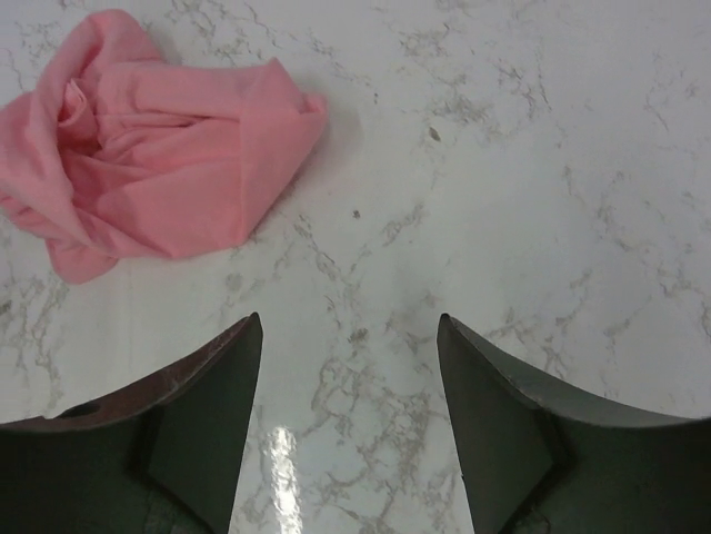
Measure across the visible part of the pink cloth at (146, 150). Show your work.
Real size ≈ 17.9 cm
Endpoints: (45, 69), (249, 233)
Size in the image = √((249 − 45)² + (233 − 69)²) = 262 px
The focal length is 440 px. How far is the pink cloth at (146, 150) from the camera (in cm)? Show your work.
Distance from the camera = focal length × real size ÷ size in the image = 440 × 17.9 ÷ 262 = 30.1 cm
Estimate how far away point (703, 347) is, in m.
0.24
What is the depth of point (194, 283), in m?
0.31
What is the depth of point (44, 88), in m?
0.28
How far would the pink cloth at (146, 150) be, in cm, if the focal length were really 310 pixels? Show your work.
Distance from the camera = focal length × real size ÷ size in the image = 310 × 17.9 ÷ 262 = 21.2 cm
